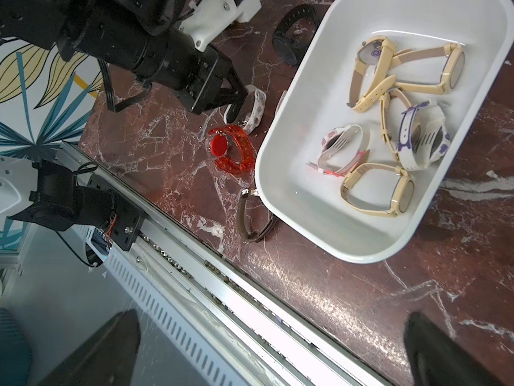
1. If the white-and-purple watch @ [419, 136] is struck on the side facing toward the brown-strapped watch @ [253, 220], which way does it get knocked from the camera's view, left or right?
right
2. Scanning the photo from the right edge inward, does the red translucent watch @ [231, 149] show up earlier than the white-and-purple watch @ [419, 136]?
no
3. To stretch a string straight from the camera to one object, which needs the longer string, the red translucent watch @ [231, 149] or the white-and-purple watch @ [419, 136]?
the red translucent watch
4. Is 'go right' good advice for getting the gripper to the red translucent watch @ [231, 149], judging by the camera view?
no
